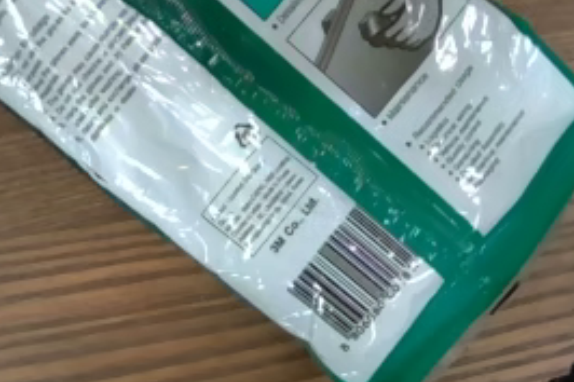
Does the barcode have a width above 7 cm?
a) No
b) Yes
a
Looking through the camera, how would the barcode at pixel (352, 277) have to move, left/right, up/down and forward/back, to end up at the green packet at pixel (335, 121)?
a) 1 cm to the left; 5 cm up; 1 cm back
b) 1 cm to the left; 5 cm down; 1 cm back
a
